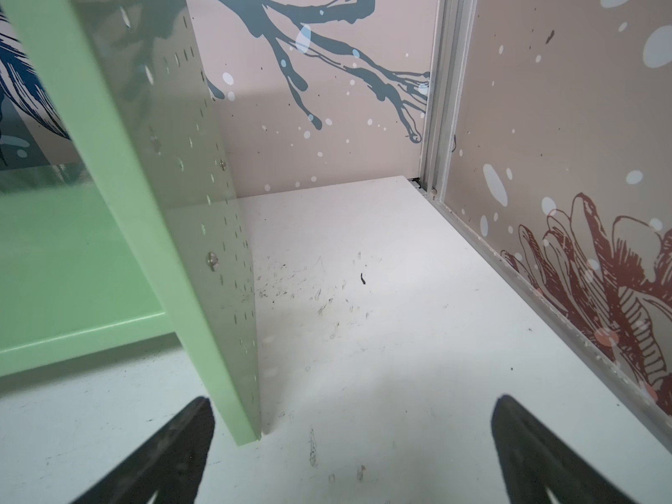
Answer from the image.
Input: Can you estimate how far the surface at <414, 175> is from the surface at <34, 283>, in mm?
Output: Just about 503 millimetres.
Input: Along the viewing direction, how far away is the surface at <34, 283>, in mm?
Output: Depth: 133 millimetres.
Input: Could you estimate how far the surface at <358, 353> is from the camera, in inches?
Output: Looks like 9.4 inches.
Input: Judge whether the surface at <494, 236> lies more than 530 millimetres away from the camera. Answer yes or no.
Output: No.
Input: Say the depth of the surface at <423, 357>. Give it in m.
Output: The surface at <423, 357> sits about 0.231 metres away.
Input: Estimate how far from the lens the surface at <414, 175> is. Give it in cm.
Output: 52.4 centimetres, roughly.
